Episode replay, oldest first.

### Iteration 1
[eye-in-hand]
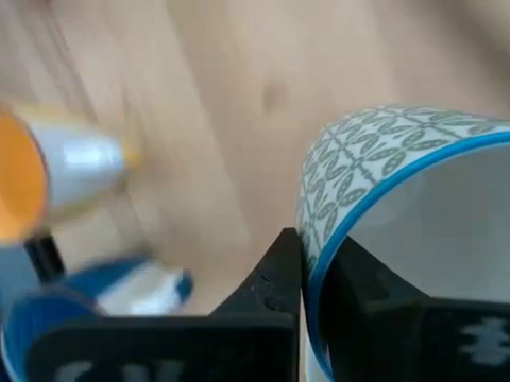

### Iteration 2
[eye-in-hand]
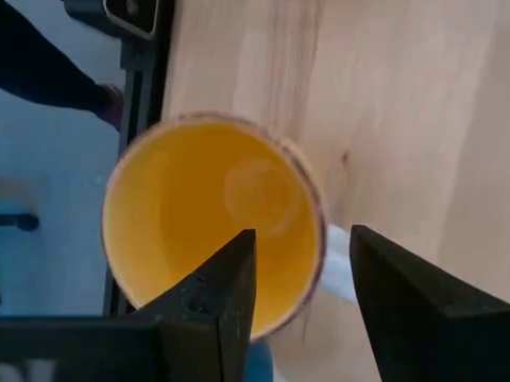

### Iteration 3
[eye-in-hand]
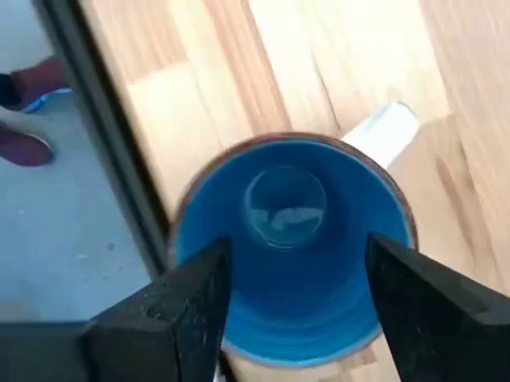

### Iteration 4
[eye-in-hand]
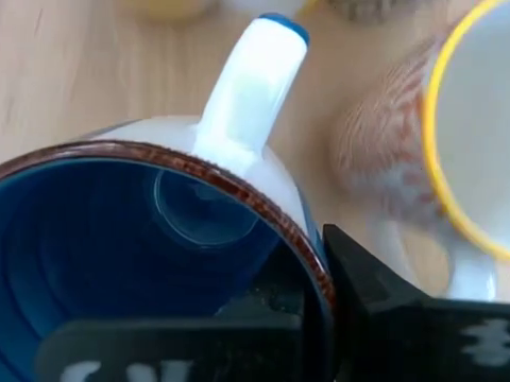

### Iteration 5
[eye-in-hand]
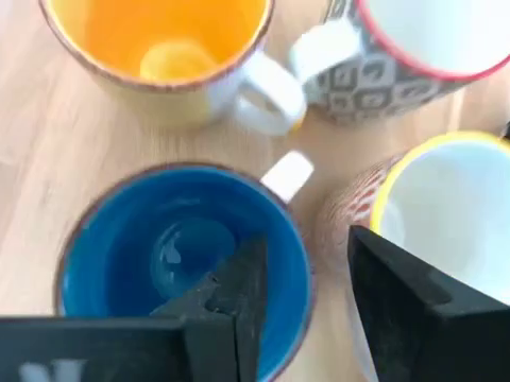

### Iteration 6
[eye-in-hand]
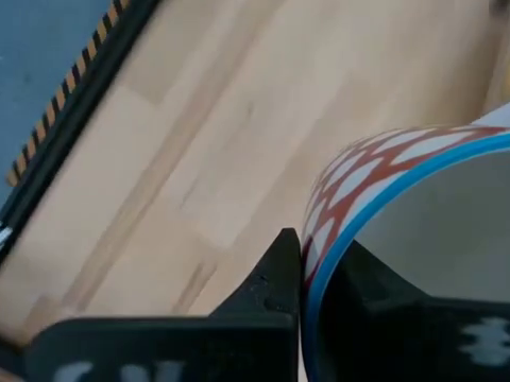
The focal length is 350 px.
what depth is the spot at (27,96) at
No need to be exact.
Approx. 110 cm.
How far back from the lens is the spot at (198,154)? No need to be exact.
Approx. 36 cm.
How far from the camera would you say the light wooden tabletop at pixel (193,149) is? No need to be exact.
Approx. 36 cm.
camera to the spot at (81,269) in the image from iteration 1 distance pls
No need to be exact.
Approx. 33 cm.
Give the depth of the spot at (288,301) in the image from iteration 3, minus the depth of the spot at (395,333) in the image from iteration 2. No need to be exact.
7 cm.
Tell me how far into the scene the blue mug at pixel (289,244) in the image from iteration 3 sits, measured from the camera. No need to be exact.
Approx. 19 cm.
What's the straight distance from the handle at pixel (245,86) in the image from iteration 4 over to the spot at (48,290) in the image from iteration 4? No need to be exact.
Approx. 9 cm.
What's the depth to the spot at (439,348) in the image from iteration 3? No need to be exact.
Approx. 7 cm.
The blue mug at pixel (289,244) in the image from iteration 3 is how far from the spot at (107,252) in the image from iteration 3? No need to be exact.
Approx. 106 cm.
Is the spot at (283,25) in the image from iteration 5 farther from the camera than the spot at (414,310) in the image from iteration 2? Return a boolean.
True
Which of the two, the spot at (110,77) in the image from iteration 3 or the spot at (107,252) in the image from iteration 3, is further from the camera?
The spot at (107,252) in the image from iteration 3.
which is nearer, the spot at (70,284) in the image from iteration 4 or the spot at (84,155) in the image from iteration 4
The spot at (84,155) in the image from iteration 4.
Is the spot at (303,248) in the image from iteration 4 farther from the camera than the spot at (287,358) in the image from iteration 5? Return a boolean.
False
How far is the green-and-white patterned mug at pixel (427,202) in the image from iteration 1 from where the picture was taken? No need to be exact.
Approx. 13 cm.
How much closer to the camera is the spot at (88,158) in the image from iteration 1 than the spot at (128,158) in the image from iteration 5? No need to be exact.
4 cm.
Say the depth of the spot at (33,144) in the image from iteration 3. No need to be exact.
Approx. 100 cm.
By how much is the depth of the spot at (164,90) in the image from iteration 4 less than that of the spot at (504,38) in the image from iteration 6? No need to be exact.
13 cm.
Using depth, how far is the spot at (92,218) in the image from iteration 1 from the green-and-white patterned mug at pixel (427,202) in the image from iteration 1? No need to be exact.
Approx. 29 cm.
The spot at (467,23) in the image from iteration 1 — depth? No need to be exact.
Approx. 23 cm.
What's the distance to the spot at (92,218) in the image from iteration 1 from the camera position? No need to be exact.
Approx. 32 cm.
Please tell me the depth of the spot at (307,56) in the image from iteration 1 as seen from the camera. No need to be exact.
Approx. 26 cm.
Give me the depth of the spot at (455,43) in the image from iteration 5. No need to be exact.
Approx. 15 cm.
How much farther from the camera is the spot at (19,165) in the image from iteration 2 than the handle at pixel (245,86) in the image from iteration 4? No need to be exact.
118 cm.
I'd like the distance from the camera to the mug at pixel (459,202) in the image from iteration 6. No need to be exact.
Approx. 12 cm.
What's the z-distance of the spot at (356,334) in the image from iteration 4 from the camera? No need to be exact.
Approx. 6 cm.
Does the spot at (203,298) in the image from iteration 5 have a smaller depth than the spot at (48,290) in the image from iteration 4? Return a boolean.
True
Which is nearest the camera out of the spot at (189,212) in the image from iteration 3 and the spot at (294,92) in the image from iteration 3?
The spot at (189,212) in the image from iteration 3.
